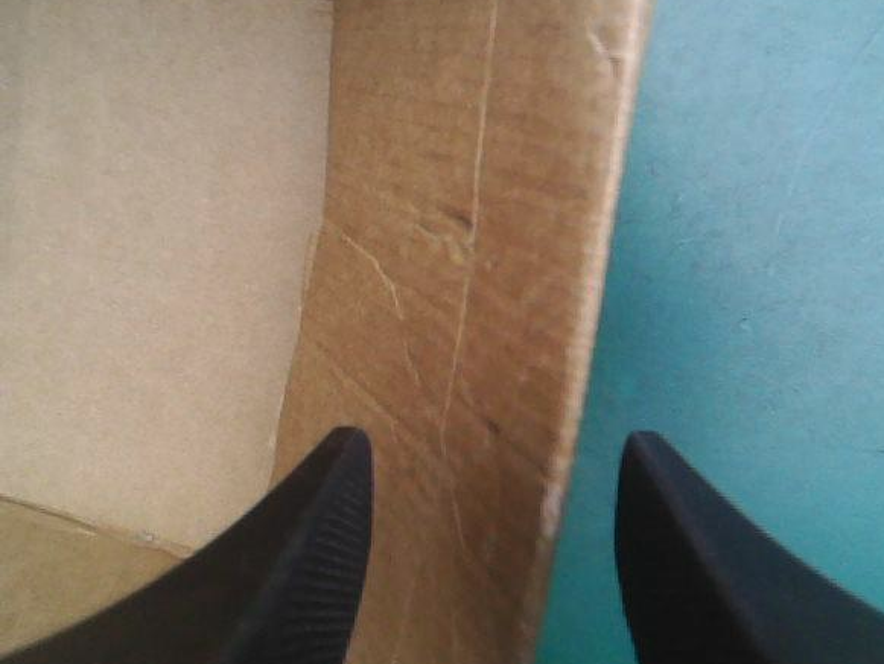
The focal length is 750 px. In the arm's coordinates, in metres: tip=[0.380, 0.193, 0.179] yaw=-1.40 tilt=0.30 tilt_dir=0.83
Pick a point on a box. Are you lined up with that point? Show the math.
Box: pixel (204, 317)
Spot straight below the gripper: (493, 483)
Offset right in the image ≈ -0.098 m
Offset up in the image ≈ 0.010 m
Image right, in the arm's axes = (cos(yaw), sin(yaw)) = (cos(-1.40), sin(-1.40)) = (0.170, -0.985)
Image up, in the arm's axes = (-sin(yaw), cos(yaw)) = (0.985, 0.170)
Move = offset right × image right + offset up × image up = -0.098 × (0.170, -0.985) + 0.010 × (0.985, 0.170) = (-0.007, 0.098) m
New position = tip + move = (0.380, 0.193) + (-0.007, 0.098) = (0.373, 0.291) m
Length of the move = √((-0.007)² + 0.098²) = 0.098 m
Lined up (within 0.02 m)? 0.098 ≥ 0.02, so no
